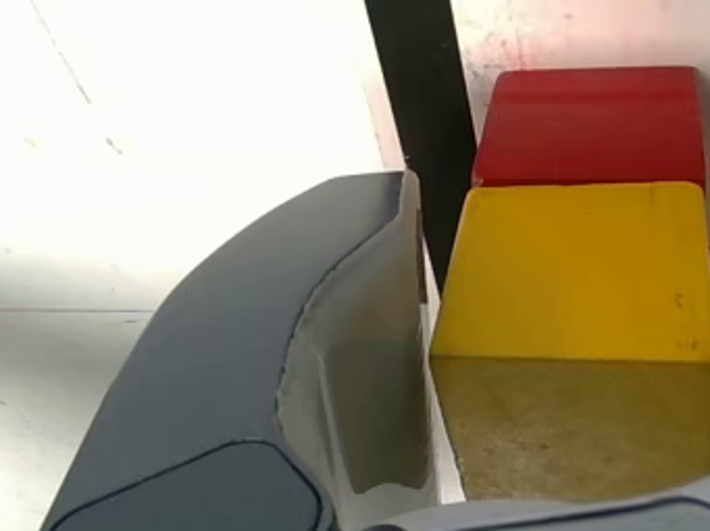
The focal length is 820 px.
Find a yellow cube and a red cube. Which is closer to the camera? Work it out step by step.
Yellow cube: at (579, 273), depth ≈ 12.3 cm
Red cube: at (588, 125), depth ≈ 15.3 cm
Compare the depths: 12.3 < 15.3
Answer: yellow cube
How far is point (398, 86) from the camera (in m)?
0.181
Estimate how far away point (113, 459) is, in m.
0.076
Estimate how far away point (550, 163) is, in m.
0.145
